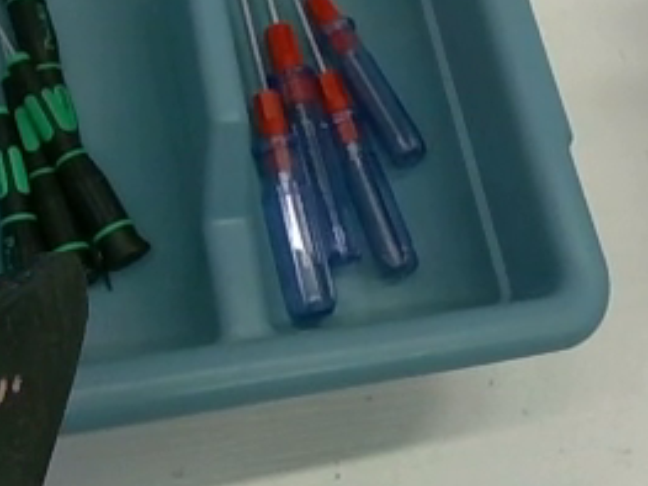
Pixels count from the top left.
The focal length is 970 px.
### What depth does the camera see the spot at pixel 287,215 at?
Roughly 412 mm from the viewpoint.

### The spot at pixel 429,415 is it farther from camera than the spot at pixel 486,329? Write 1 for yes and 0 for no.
1

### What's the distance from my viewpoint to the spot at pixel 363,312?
The spot at pixel 363,312 sits about 419 mm away.

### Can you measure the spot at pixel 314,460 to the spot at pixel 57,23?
Straight line: 218 mm.

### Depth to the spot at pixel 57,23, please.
It's 427 mm away.

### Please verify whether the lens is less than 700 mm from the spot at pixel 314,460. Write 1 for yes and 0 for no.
1

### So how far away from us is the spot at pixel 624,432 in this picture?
Approximately 454 mm.

